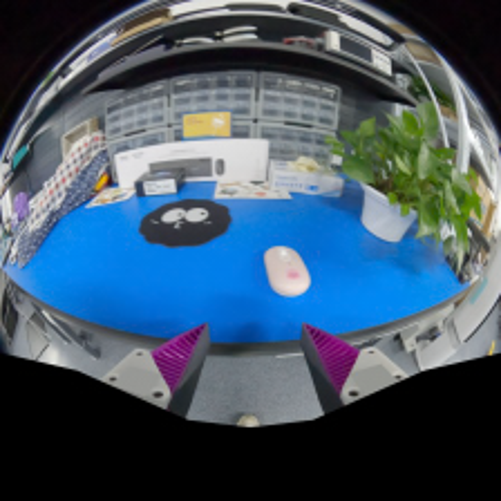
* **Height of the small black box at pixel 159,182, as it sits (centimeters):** 5
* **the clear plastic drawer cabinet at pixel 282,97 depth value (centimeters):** 48
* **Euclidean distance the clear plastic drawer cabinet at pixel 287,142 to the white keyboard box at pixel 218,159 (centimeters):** 25
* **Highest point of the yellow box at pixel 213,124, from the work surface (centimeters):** 22
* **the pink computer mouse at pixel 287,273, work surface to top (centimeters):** 3
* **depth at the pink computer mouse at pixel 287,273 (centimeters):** 26
